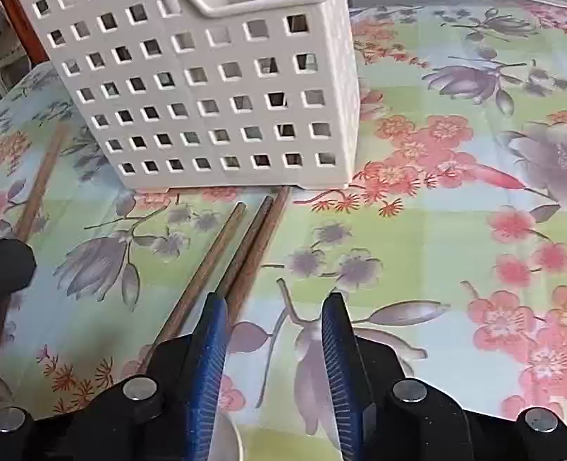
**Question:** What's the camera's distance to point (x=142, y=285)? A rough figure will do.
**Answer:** About 21 cm.

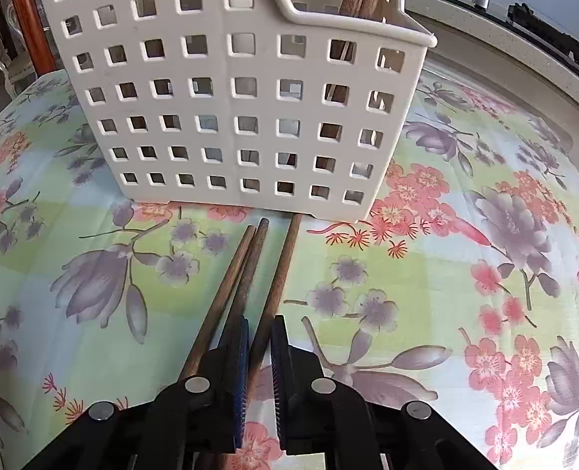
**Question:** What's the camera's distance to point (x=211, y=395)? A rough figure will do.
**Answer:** About 7 cm.

